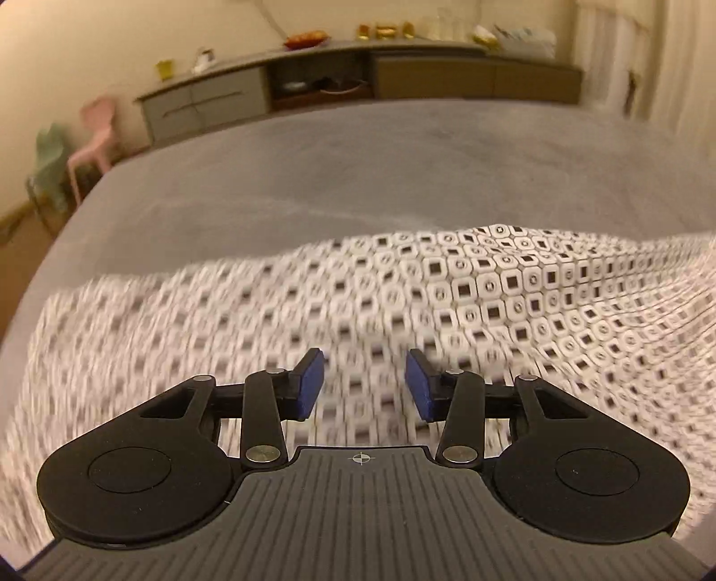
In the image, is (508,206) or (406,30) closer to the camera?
(508,206)

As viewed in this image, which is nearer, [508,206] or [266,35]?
[508,206]

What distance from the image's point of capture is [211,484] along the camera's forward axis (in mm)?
50

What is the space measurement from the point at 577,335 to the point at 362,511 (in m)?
0.166

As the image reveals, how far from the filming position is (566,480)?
0.049 metres

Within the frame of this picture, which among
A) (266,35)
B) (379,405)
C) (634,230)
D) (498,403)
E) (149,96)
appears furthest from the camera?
(266,35)

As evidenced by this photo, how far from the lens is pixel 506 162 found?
0.314m

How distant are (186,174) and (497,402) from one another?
0.385 m

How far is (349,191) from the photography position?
28.2cm

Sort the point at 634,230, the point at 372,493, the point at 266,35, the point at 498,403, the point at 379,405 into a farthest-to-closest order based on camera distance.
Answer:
1. the point at 266,35
2. the point at 634,230
3. the point at 379,405
4. the point at 498,403
5. the point at 372,493

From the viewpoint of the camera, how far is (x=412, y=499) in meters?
0.050

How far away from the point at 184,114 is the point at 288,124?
125.0 centimetres

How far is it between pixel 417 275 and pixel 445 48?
1608 millimetres

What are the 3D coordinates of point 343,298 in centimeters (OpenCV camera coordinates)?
(-1.2, 0.9, 17.9)

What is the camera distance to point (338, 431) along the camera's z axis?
0.137 m

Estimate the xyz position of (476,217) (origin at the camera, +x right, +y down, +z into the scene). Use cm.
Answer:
(8.7, -5.1, 25.1)

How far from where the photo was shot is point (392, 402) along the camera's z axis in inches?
5.63

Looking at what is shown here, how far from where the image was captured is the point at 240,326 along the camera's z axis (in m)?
0.174

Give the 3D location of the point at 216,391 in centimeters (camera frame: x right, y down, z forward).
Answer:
(-4.3, 3.1, 8.5)

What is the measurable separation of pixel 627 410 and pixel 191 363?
0.776 ft

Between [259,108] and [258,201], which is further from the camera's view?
[259,108]

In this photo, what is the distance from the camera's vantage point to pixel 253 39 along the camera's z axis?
132.8cm

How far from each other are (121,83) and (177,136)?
2.160ft
